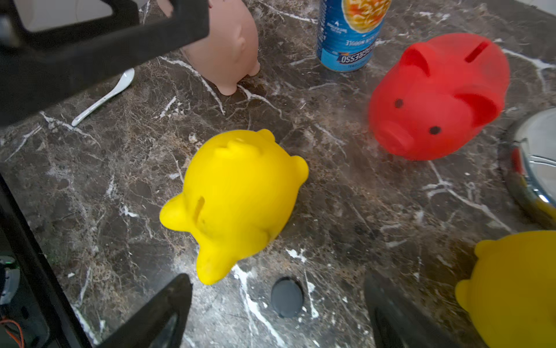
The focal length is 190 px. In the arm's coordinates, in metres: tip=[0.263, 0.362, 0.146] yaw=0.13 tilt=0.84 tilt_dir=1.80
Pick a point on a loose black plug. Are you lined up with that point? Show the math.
Loose black plug: at (287, 297)
Where the gripper would land if it went straight down: (290, 267)
Gap right in the image ≈ -0.004 m
Gap up in the image ≈ -0.027 m
Image right, in the arm's axes = (cos(yaw), sin(yaw)) = (cos(0.13), sin(0.13)) = (0.992, 0.130)
Image up, in the arm's axes = (-sin(yaw), cos(yaw)) = (-0.130, 0.992)
Move = gap right × image right + gap up × image up = -0.004 × (0.992, 0.130) + (-0.027) × (-0.130, 0.992) = (0.000, -0.027) m
Goal = tip + move = (0.263, 0.362) + (0.000, -0.027) = (0.263, 0.335) m
Distance to move = √(0.000² + (-0.027)²) = 0.027 m
Lined up (within 0.02 m)? 0.027 ≥ 0.02, so no
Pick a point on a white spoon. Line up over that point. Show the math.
White spoon: at (105, 96)
Where the gripper would land if it went straight down: (290, 267)
Gap right in the image ≈ -0.298 m
Gap up in the image ≈ 0.233 m
Image right, in the arm's axes = (cos(yaw), sin(yaw)) = (cos(0.13), sin(0.13)) = (0.992, 0.130)
Image up, in the arm's axes = (-sin(yaw), cos(yaw)) = (-0.130, 0.992)
Move = gap right × image right + gap up × image up = -0.298 × (0.992, 0.130) + 0.233 × (-0.130, 0.992) = (-0.326, 0.192) m
Goal = tip + move = (0.263, 0.362) + (-0.326, 0.192) = (-0.063, 0.554) m
Distance to move = √((-0.326)² + 0.192²) = 0.378 m
Lined up before the move (within 0.02 m)? 0.378 ≥ 0.02, so no
